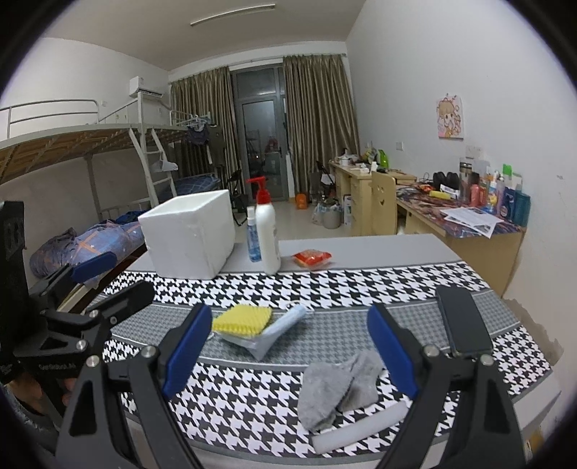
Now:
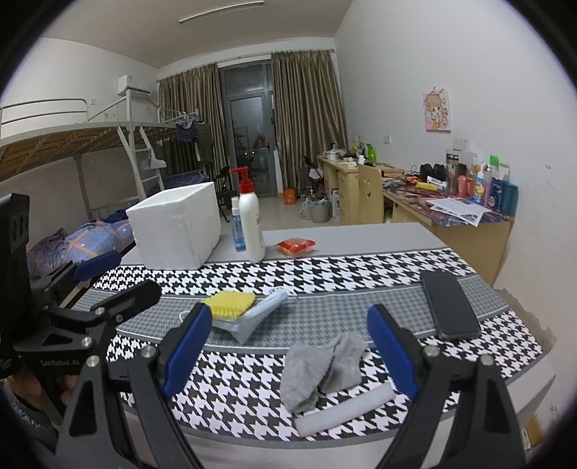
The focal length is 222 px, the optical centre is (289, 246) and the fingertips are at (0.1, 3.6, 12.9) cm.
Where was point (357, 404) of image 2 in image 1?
[373, 421]
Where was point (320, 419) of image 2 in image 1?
[336, 436]
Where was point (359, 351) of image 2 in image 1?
[377, 370]
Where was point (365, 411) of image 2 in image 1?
[380, 428]
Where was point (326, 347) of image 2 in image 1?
[344, 365]
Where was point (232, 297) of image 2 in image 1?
[249, 312]
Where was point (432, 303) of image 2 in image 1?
[447, 319]
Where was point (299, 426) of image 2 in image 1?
[316, 443]
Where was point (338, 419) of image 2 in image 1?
[354, 436]
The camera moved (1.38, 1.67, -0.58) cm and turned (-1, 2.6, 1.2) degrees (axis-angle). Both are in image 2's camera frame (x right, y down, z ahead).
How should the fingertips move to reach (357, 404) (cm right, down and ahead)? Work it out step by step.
In image 1: (373, 421)
Lens distortion: too large to triangulate
Depth by eye ≈ 16.9 cm
Right of the camera ≈ 6.7 cm
Down from the camera ≈ 15.5 cm
Offset = (right, down, depth) − fingertips = (6.7, 15.5, 16.9) − (0.1, 3.6, 12.9) = (6.6, 11.9, 4.0) cm
Between the fingers? no
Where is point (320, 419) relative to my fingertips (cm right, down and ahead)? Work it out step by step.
In image 1: (336, 436)
Lens distortion: too large to triangulate
Depth by eye ≈ 16.1 cm
Right of the camera ≈ 3.0 cm
Down from the camera ≈ 16.4 cm
Offset = (right, down, depth) − fingertips = (3.0, 16.4, 16.1) − (0.1, 3.6, 12.9) = (2.9, 12.8, 3.2) cm
Between the fingers? no
